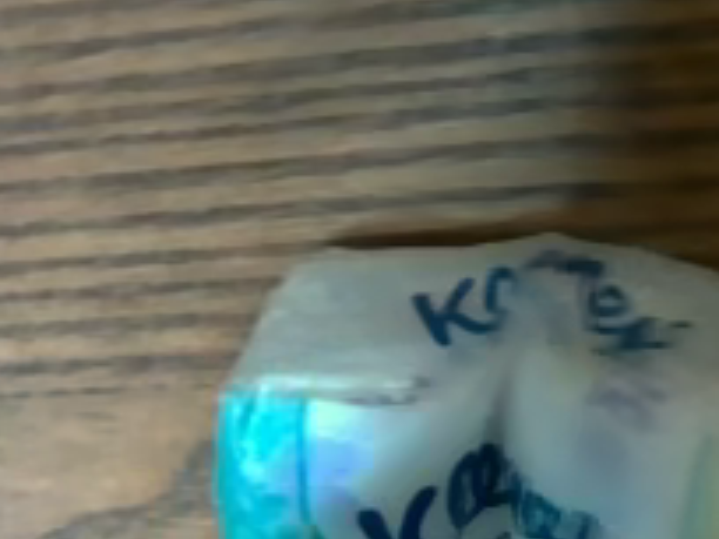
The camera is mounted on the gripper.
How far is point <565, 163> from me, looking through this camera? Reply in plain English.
Point <565, 163> has a depth from the camera of 3.5 in.
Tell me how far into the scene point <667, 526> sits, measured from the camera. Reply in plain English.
From the viewpoint of this photo, point <667, 526> is 2.9 in away.
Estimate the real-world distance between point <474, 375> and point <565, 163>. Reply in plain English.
Point <474, 375> and point <565, 163> sit about 0.7 in from each other.
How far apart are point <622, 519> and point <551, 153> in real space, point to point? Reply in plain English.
Point <622, 519> and point <551, 153> are 1.2 in apart.
